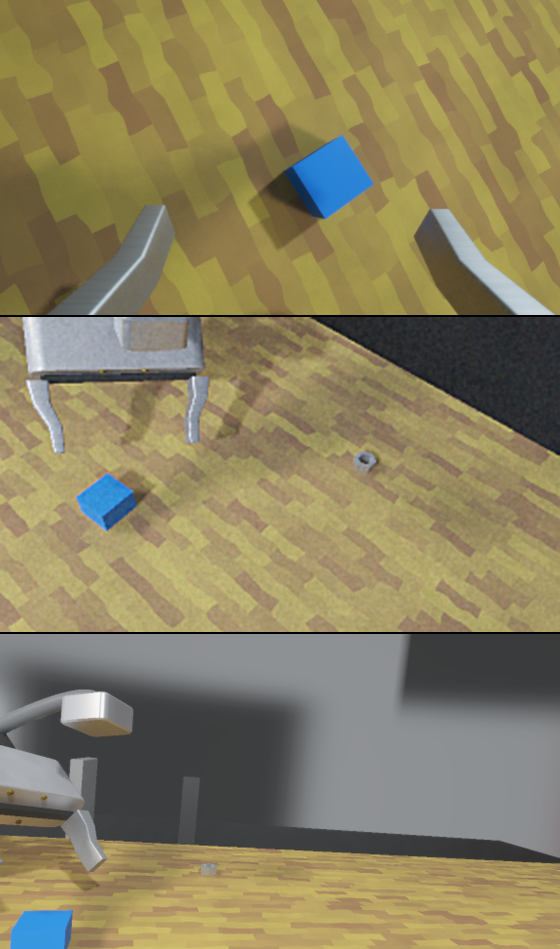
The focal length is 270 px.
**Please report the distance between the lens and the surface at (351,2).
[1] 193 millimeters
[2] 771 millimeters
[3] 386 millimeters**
1

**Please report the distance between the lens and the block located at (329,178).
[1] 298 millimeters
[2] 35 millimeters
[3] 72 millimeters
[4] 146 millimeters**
4

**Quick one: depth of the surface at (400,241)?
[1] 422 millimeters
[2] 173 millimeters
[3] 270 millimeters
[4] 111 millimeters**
2

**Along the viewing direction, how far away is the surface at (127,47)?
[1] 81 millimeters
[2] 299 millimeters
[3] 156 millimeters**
3

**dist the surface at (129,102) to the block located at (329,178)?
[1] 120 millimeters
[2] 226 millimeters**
1

